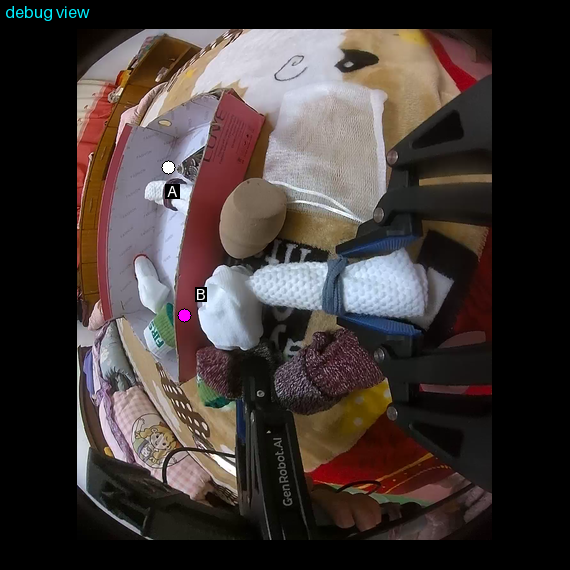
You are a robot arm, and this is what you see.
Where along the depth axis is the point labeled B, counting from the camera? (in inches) 5.6 in
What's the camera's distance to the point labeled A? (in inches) 7.7 in
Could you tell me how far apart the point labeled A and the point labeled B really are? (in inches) 8.3 in
